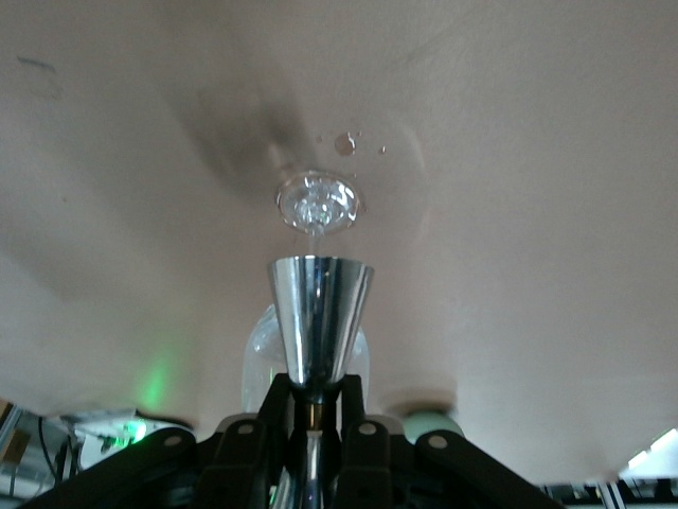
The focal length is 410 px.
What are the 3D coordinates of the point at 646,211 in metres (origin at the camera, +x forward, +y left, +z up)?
(0.347, -0.260, 0.041)

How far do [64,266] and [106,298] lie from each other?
5.9 centimetres

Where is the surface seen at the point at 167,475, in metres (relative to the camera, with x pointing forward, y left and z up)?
(0.103, 0.044, -0.055)

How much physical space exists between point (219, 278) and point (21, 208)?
0.177m

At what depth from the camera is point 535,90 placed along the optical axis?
264 millimetres

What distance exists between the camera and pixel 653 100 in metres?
0.268

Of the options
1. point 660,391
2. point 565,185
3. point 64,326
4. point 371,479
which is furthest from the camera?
point 660,391

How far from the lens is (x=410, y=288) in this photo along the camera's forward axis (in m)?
0.437

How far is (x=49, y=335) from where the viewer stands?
0.516 meters

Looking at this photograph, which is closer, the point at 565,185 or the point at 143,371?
the point at 565,185

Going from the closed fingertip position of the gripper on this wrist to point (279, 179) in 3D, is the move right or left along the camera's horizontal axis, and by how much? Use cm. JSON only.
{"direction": "left", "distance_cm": 3.9}

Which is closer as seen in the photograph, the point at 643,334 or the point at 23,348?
the point at 643,334

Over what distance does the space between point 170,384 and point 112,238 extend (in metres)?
0.345

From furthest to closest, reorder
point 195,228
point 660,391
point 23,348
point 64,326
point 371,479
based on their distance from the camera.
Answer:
point 660,391 > point 23,348 > point 64,326 > point 195,228 > point 371,479

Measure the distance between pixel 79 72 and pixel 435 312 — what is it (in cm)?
39.1

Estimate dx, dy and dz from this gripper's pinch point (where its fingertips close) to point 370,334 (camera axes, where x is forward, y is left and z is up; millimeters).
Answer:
(349, -45, -32)

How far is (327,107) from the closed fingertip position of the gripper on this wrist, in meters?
0.197

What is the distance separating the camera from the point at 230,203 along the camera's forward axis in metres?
0.342

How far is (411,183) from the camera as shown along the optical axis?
32.6 centimetres

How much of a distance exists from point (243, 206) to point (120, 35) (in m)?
0.145

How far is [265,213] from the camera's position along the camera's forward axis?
35.1 centimetres

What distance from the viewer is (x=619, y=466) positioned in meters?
1.035

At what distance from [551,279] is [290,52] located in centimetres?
33.6

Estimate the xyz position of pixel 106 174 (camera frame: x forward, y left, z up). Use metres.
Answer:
(0.318, 0.184, 0.066)

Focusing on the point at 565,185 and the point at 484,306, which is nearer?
the point at 565,185

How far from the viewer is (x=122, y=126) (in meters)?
0.285

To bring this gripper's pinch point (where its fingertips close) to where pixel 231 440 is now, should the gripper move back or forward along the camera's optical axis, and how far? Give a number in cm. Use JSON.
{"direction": "back", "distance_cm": 5.2}
